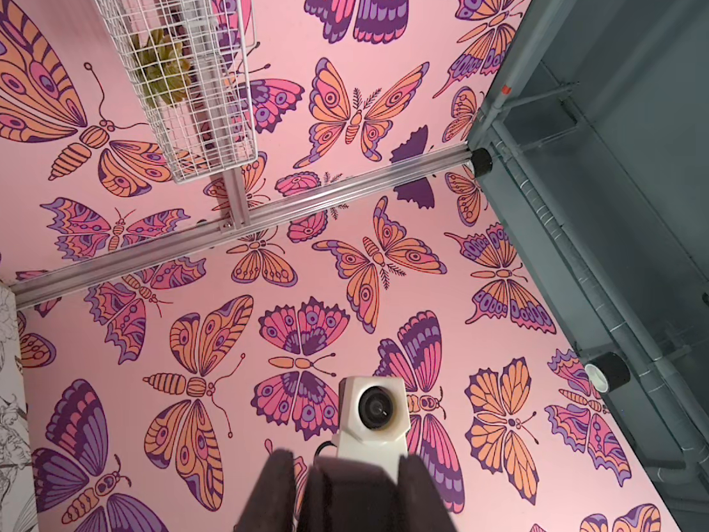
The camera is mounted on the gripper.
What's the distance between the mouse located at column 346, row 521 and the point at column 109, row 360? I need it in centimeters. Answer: 80.5 centimeters
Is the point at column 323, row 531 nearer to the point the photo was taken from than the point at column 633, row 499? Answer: yes
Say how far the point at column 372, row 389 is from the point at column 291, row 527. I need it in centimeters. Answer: 17.8 centimeters
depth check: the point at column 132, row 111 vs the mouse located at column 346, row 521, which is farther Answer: the point at column 132, row 111
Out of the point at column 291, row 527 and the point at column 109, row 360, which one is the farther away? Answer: the point at column 109, row 360
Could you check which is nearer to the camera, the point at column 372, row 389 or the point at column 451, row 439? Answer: the point at column 372, row 389
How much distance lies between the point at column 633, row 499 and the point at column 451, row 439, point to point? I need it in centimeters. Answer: 31.2 centimeters
